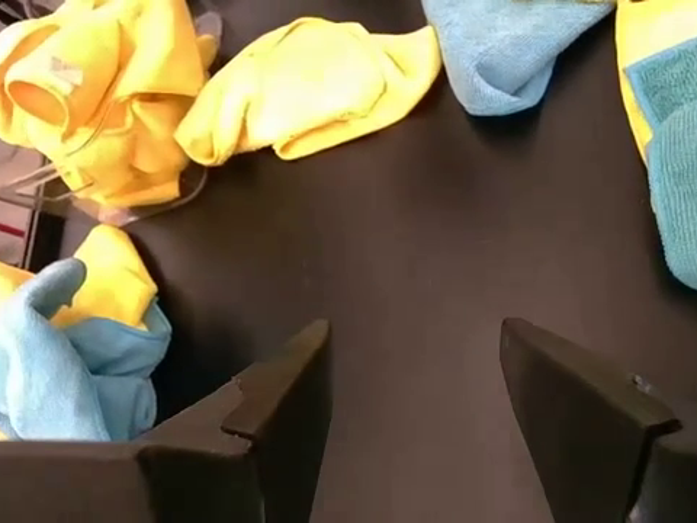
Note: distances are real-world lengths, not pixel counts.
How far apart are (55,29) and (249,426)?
41.7cm

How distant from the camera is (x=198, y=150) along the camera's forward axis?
0.382m

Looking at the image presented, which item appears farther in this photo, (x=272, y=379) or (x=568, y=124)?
(x=568, y=124)

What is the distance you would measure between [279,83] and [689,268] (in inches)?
12.19

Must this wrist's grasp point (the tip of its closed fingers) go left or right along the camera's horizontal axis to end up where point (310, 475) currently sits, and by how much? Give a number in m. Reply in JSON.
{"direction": "left", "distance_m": 0.023}

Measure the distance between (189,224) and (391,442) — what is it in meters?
0.259

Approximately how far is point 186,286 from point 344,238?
150mm

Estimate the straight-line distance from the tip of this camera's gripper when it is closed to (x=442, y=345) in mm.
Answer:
172

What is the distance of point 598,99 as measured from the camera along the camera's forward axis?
272 mm

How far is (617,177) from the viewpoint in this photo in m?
0.253

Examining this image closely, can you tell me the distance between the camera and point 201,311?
0.378 metres

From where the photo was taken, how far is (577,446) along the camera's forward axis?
0.234ft

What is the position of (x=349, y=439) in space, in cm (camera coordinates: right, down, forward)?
(0.1, 10.8, 28.4)

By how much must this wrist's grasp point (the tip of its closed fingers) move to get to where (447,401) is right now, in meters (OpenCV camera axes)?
(0.040, 0.059, 0.153)

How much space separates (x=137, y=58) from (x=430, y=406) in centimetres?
33.0

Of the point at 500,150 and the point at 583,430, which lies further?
the point at 500,150

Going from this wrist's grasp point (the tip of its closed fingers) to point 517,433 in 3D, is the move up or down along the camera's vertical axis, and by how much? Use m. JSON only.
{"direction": "down", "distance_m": 0.070}

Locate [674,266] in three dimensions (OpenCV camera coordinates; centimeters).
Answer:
(14.4, 0.2, 19.8)

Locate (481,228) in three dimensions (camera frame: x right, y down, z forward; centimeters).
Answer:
(8.1, -2.0, 28.4)

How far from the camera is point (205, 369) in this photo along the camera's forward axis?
1.173ft

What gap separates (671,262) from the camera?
0.652 ft

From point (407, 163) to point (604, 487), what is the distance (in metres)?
0.280

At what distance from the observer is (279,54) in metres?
0.381

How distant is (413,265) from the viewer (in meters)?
0.300

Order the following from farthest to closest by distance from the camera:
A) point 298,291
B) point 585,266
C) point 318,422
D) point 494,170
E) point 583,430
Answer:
point 298,291 > point 494,170 > point 585,266 > point 318,422 > point 583,430

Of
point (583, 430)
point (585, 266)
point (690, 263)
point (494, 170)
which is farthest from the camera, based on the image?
point (494, 170)
